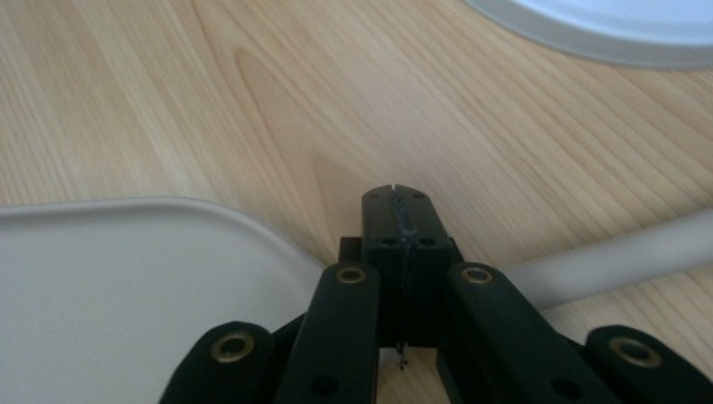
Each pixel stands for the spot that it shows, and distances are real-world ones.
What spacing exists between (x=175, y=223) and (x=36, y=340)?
0.170 feet

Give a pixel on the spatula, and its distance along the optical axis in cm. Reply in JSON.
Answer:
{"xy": [126, 287], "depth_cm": 11.5}

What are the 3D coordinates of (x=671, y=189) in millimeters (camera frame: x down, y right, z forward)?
(-4, 110, 126)

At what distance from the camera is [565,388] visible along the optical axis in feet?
0.157

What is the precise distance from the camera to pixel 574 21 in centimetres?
13.7

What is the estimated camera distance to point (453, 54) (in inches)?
5.74

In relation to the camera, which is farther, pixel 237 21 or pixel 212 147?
pixel 237 21

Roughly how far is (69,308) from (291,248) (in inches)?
2.79

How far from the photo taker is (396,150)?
131mm

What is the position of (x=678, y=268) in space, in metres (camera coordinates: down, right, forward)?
(0.021, 0.101, 0.113)

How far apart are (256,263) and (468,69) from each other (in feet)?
0.353

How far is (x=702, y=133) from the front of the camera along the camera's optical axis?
13.3 cm

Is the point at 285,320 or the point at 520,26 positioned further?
the point at 520,26

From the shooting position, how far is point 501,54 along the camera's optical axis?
14.6 centimetres

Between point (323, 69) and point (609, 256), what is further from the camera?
point (323, 69)

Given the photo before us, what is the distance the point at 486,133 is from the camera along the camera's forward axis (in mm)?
133

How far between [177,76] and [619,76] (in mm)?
173

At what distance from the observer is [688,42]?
0.438ft
